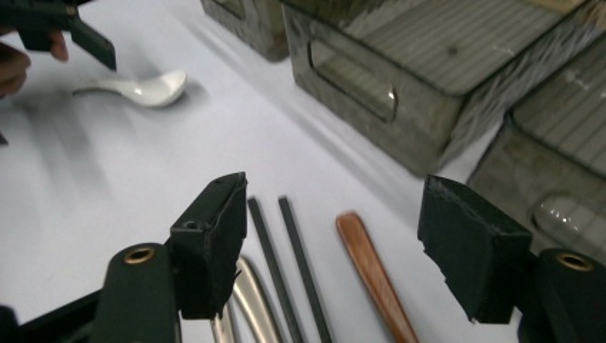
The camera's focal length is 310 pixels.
> What's the front-to-back distance from the spot at (569,199) to the spot at (237,133), relative to the camera? Use inches. Answer in JSON.
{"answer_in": 4.9}
> Figure out the depth difference between the spot at (213,169) and the closer spot at (295,277)
Use inches. Answer in JSON.
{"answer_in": 2.1}
> Would the brown wooden handle at (372,266) be more than 4 inches from the camera in this shot? Answer in JSON.
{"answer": true}
> So how far away from us is the spot at (116,213) in this picture? Use inches. Answer in JSON.
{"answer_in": 8.9}
> Check whether the spot at (339,172) lies at a greater depth than the spot at (416,292). Answer in JSON.
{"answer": true}
> Distance between the spot at (295,277) and the brown wooden handle at (372,266) please
Use inches. Answer in JSON.
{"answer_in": 1.8}
> Calculate the distance from the spot at (237,133) to the spot at (416,292). Use inches. Answer in JSON.
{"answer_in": 6.8}
